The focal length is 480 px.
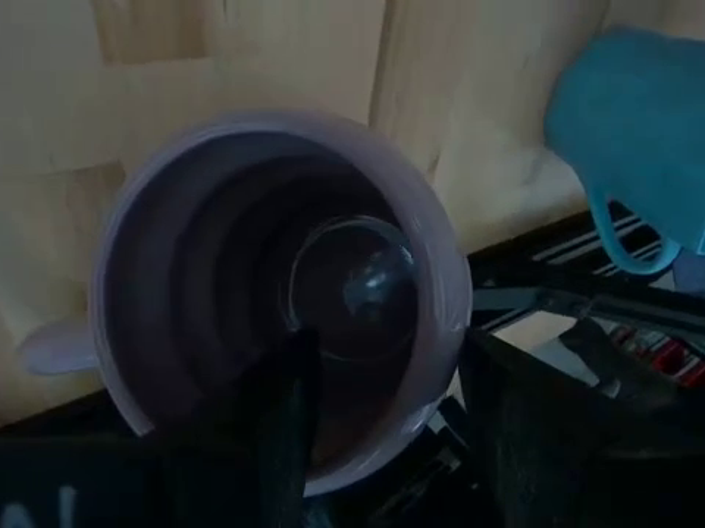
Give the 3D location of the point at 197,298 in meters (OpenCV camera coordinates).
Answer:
(-0.045, 0.010, 0.138)

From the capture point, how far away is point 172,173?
10.9cm

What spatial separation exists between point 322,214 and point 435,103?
0.087 metres

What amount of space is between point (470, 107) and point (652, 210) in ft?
0.325

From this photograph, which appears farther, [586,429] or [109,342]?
[109,342]

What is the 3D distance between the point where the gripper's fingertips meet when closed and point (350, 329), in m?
0.046

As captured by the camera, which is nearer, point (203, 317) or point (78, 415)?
point (203, 317)

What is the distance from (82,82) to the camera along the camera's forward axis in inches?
4.97

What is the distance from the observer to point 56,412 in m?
0.188

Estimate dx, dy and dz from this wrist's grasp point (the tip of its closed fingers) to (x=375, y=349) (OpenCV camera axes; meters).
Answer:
(-0.004, 0.007, 0.040)

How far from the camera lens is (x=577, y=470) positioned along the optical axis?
0.062 metres

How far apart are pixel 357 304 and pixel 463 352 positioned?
54 mm

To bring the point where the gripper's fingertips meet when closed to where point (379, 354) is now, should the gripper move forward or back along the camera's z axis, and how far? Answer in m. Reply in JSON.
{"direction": "forward", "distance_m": 0.038}

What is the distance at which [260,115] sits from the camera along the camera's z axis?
0.317 feet

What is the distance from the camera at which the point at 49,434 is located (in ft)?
0.608

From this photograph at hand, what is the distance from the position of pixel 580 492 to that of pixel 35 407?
199mm

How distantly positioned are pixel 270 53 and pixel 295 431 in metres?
0.120

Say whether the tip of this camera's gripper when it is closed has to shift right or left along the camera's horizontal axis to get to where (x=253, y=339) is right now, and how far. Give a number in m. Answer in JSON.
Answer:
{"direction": "left", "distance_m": 0.043}

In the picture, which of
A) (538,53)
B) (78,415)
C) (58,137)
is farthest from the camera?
(538,53)

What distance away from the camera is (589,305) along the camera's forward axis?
10.85 inches

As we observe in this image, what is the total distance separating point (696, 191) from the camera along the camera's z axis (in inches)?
7.73

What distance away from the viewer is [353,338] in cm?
15.3

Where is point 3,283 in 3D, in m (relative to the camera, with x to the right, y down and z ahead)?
(-0.109, 0.006, 0.148)

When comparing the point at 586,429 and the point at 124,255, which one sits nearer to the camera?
the point at 586,429

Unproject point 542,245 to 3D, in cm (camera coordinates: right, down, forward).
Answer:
(12.7, -1.2, 31.7)

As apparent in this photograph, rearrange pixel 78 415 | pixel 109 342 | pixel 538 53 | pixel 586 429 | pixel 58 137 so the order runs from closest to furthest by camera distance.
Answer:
pixel 586 429 → pixel 109 342 → pixel 58 137 → pixel 78 415 → pixel 538 53

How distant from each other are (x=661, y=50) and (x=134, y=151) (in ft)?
0.746
